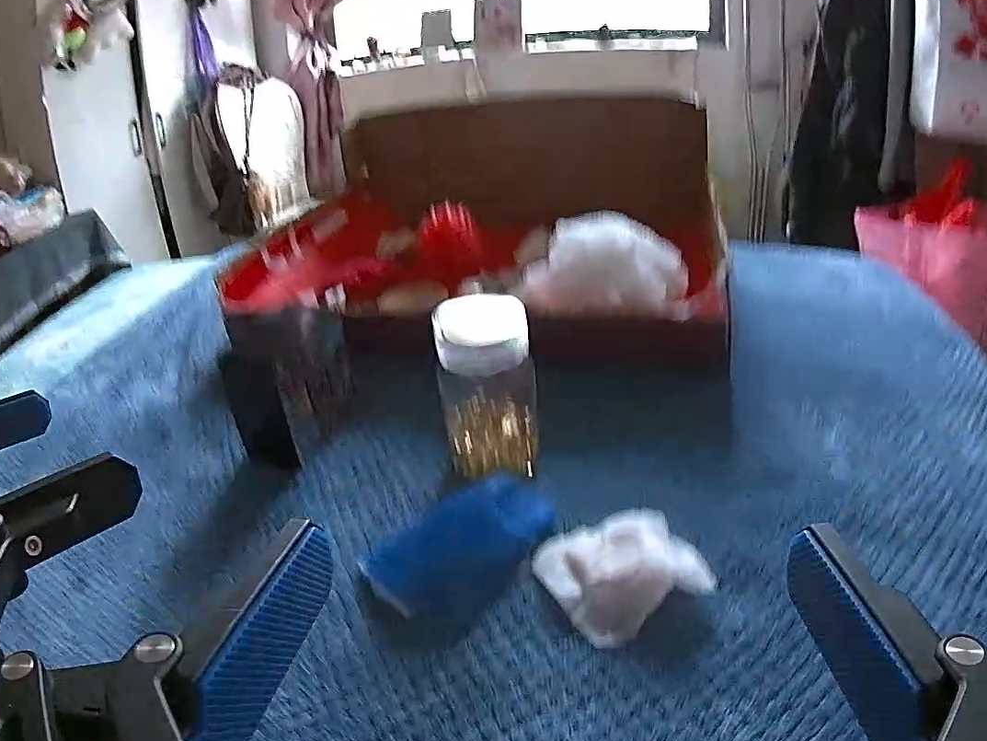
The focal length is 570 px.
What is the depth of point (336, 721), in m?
0.16
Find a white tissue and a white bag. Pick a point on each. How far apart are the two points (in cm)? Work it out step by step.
White tissue: pixel (608, 263), depth ≈ 33.4 cm
White bag: pixel (966, 89), depth ≈ 69.5 cm
Difference in the image plane ≈ 78.9 cm
Depth difference = 69.5 - 33.4 = 36.1 cm
Distance = sqrt(difference in the image plane^2 + depth difference^2) = sqrt(78.9^2 + 36.1^2) = 86.8 cm
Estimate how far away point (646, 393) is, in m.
0.32
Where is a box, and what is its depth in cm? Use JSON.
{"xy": [526, 160], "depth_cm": 53.4}
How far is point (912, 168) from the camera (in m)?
0.91
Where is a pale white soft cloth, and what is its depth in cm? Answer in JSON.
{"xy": [608, 575], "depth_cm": 20.3}
